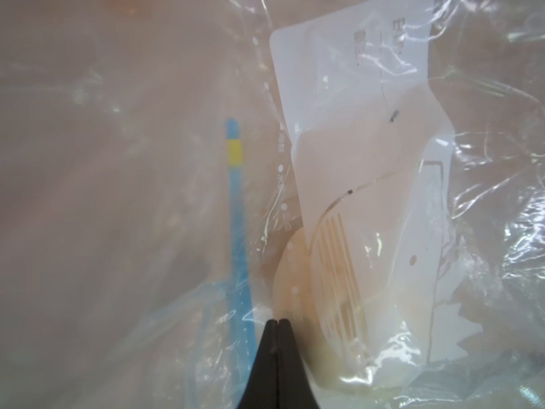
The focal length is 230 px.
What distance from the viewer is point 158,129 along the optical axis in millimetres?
125

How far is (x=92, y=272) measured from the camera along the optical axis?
0.396ft

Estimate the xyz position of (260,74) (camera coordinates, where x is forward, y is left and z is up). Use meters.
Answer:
(0.135, 0.007, 0.073)

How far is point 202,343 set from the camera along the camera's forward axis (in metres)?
0.138

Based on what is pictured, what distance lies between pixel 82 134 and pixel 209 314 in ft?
0.369

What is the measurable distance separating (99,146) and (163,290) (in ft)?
0.257

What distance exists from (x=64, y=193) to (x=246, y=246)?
95 mm

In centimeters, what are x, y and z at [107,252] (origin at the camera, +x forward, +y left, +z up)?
(12.2, 8.6, -2.3)

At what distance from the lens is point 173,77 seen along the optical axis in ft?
0.411

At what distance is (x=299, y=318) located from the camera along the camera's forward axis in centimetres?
9.7

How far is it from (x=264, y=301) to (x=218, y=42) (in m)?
0.148

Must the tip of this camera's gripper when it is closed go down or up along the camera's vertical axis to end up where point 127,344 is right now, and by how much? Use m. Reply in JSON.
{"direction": "down", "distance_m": 0.022}

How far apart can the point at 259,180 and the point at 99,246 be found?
0.296 ft

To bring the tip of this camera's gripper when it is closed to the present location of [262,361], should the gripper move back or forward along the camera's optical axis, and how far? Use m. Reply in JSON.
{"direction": "back", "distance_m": 0.025}

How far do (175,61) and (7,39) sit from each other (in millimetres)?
71

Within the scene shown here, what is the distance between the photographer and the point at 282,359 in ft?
0.235

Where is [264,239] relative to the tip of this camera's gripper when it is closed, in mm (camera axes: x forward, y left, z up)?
(49, 7, 28)

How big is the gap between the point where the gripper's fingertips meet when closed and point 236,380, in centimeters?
7.8

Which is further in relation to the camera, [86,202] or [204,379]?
[204,379]

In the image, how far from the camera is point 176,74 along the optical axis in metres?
0.126

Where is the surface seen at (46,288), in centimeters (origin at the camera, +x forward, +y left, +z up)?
(11.6, 11.1, -3.9)

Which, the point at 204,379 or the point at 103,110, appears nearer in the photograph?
the point at 103,110

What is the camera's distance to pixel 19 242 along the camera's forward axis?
112mm

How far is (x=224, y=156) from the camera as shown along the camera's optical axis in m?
0.134
